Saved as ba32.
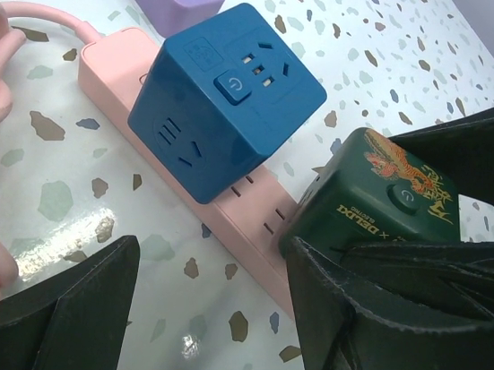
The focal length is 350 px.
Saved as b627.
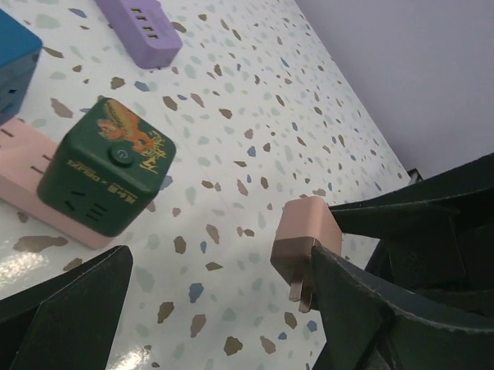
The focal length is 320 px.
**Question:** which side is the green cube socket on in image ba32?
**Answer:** right

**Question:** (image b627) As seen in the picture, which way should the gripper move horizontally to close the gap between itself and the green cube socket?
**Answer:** left

